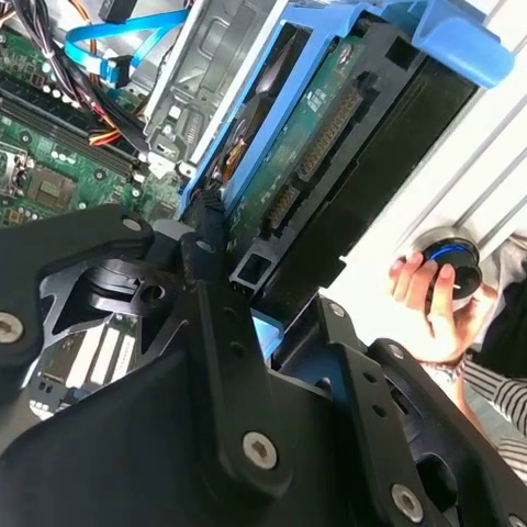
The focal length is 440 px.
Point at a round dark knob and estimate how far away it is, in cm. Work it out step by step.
Pixel: (456, 251)
Edge pixels: (440, 240), (476, 288)
Size in pixels = √((476 - 440)² + (288 - 240)²) = 60 px
Physical size ≈ 6.0 cm
Distance = focal length · physical size / size in pixels = 440 · 6.0 / 60 = 44.0 cm
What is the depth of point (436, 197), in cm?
44.7
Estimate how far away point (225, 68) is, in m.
0.25
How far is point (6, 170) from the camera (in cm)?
41.8
